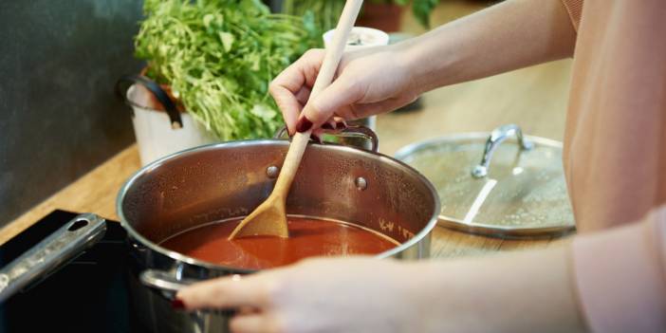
Operator: What's nearer the camera in this picture, the pot handle @ column 347, row 134 or the pot lid?
Robot: pot handle
Operator: The white container @ column 359, row 44 closer than 3.4 meters to the lens? Reply YES or NO.
Robot: YES
Operator: Camera distance of pixel column 525, row 284 in m?
Robot: 0.82
Operator: Find the real distance, not the image one, between the pot handle @ column 347, row 134 and the pot lid @ column 496, row 181. I need it in m.
Robot: 0.28
Operator: Please report the distance between the lens and pixel column 218, row 18. I need it in m.
Robot: 1.39
Operator: Depth reading at pixel column 217, row 80 in m?
Robot: 1.37
Operator: How much distance separates the camera from pixel column 221, row 174 in m?
Robot: 1.22
